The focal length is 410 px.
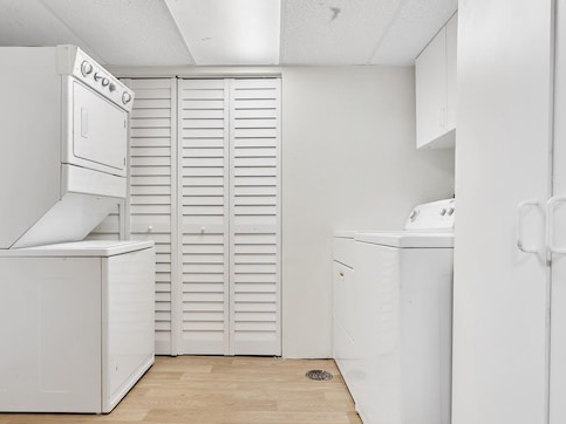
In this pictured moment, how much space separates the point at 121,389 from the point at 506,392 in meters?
2.00

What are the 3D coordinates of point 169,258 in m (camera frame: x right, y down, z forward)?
(-0.87, 0.35, 3.09)

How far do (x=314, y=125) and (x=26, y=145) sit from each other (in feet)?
6.23

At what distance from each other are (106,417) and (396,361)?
1.53 metres

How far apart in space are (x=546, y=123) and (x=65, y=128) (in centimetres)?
211

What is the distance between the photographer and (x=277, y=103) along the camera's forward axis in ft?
10.2

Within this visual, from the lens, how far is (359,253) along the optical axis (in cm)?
210

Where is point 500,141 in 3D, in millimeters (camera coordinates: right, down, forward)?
(567, -184, 1089)

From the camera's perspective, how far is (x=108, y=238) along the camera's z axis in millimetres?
3090

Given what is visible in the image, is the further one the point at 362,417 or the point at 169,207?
the point at 169,207

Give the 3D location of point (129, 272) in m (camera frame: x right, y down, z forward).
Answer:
(-0.92, 0.36, 2.41)

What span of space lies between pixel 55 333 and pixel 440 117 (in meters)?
2.51

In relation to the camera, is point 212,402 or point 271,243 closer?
point 212,402

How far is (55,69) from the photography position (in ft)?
6.92

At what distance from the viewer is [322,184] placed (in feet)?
10.2

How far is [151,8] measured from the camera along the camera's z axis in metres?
2.24

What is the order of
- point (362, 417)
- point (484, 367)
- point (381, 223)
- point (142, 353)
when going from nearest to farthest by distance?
1. point (484, 367)
2. point (362, 417)
3. point (142, 353)
4. point (381, 223)

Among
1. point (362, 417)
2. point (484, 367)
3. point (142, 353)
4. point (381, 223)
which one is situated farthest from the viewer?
point (381, 223)

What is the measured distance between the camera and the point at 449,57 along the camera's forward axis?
94.4 inches

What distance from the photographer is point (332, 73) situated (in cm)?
311

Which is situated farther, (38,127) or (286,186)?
(286,186)

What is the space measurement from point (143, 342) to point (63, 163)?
4.14ft

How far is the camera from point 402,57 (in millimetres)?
2957
